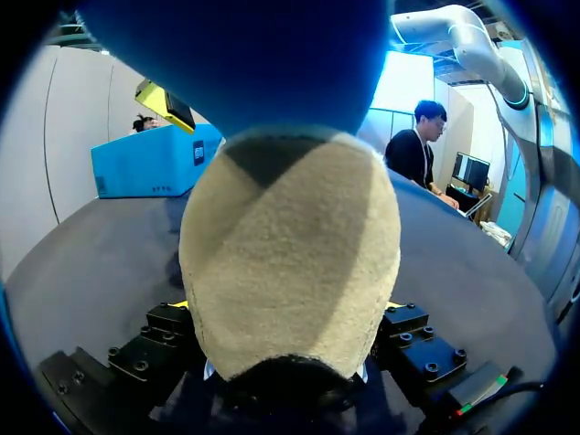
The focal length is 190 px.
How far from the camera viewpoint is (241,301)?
0.047 m

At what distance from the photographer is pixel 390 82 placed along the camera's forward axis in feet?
4.211

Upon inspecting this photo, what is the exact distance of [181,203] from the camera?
307 millimetres

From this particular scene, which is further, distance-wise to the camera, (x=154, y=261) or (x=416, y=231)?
(x=416, y=231)

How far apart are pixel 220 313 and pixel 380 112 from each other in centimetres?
232.8

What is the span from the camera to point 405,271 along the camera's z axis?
0.564 feet

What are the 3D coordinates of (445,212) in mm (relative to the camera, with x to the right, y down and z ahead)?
(358, -14, 341)

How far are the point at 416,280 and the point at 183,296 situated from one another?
21.9 cm

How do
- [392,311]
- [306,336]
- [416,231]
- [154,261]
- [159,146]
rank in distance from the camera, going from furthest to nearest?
1. [159,146]
2. [416,231]
3. [154,261]
4. [392,311]
5. [306,336]

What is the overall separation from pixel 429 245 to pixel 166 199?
1.482 ft

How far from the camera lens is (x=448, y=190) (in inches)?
72.38

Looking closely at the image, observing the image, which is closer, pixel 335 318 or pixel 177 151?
pixel 335 318

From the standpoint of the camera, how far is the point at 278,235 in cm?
4.7

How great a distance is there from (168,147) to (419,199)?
0.560 m

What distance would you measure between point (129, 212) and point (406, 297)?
1.396 feet

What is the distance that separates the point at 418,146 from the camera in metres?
0.990

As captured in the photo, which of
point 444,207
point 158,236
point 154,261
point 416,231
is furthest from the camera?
point 444,207

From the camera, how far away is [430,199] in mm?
412

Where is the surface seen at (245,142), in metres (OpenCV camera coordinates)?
(-0.013, -0.022, 0.052)

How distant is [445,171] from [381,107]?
1291 mm

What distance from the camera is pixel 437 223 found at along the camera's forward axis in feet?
0.932

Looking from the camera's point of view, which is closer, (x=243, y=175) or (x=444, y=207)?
(x=243, y=175)

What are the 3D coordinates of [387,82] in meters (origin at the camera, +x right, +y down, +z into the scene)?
(0.903, -1.259, 1.301)
